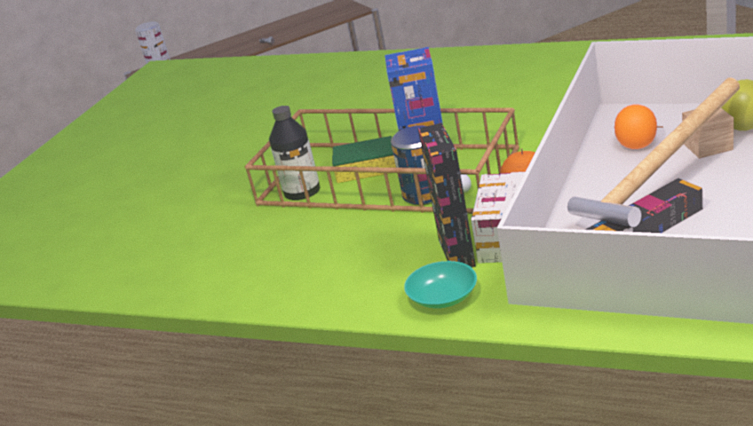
> how far away is the surface at 706,102 from the hammer at 646,168
(A) 16 centimeters (B) 34 centimeters (C) 8 centimeters (D) 4 centimeters
(A) 16 centimeters
> Checking: how far is the box at 447,193 from my camera right now?
(A) 132 centimeters (B) 52 centimeters (C) 83 centimeters (D) 209 centimeters
(A) 132 centimeters
> is the surface at 275,53 more distant from the lens than the bottle at 292,153
(A) No (B) Yes
(B) Yes
> Estimate the true distance between the cube at 712,135 and the bottle at 292,153.
(A) 67 centimeters (B) 120 centimeters (C) 37 centimeters (D) 21 centimeters
(A) 67 centimeters
> Does the hammer at 646,168 lie beyond 290 centimeters of the camera?
(A) No (B) Yes
(A) No
> From where this photo was taken, how far away is the cube at 712,135?
(A) 88 centimeters (B) 150 centimeters
(B) 150 centimeters
> Tell me by how much the surface at 209,119 is farther from the camera than the surface at 419,198.
(A) 25 centimeters (B) 51 centimeters
(B) 51 centimeters
